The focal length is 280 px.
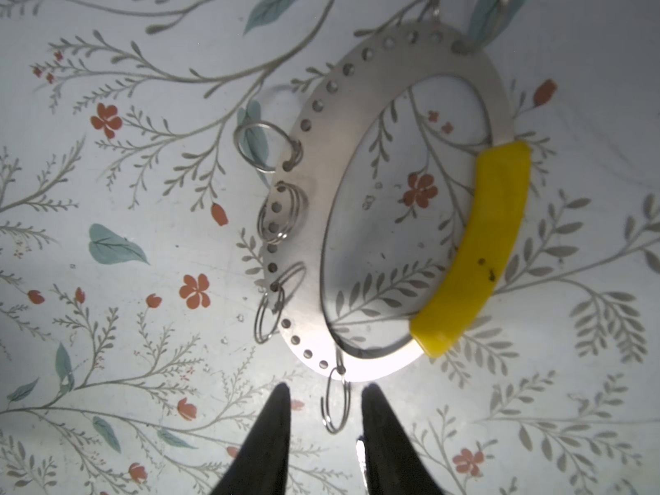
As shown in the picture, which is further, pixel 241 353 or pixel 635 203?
pixel 241 353

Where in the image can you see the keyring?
(306, 240)

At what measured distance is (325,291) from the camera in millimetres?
121

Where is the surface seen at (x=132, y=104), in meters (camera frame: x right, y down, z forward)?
(-0.086, -0.058, 0.119)

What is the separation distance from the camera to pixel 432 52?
98mm

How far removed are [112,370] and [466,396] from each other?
174 millimetres

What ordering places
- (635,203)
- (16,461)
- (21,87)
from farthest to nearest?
(16,461)
(21,87)
(635,203)

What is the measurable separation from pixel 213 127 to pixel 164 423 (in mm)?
142

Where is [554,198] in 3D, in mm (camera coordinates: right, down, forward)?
(82, -17, 102)

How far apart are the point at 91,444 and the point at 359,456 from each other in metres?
0.151

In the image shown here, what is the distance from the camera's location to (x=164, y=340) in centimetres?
13.8

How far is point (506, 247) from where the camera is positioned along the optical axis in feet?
0.335

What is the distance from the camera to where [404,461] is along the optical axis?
2.51 inches

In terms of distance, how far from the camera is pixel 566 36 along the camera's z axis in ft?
0.303

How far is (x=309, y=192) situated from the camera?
0.114 metres

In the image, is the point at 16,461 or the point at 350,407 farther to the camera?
the point at 16,461

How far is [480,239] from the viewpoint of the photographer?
0.104 meters

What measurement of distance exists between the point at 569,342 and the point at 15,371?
27.8 cm
